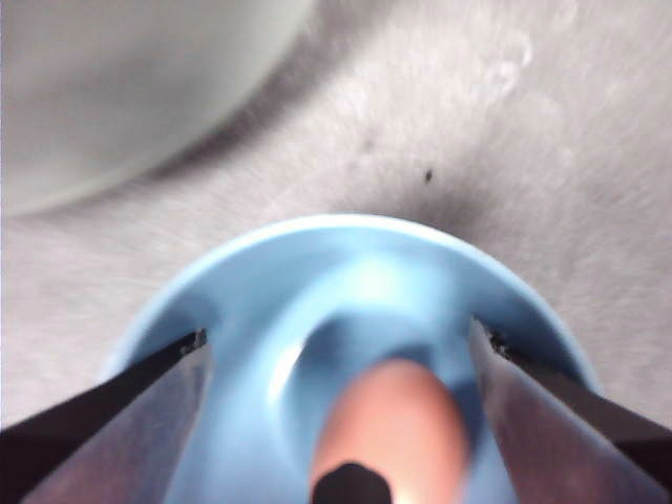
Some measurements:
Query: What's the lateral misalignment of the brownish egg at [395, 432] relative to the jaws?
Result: 1.2 centimeters right.
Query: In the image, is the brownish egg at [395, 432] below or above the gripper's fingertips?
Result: The brownish egg at [395, 432] appears below the gripper's fingertips in the image.
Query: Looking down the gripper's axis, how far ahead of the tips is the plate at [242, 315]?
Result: It's 0.7 centimeters.
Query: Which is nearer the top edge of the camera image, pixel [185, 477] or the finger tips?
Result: The finger tips are nearer the top of the camera image than pixel [185, 477].
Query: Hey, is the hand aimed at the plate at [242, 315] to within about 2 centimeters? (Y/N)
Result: N
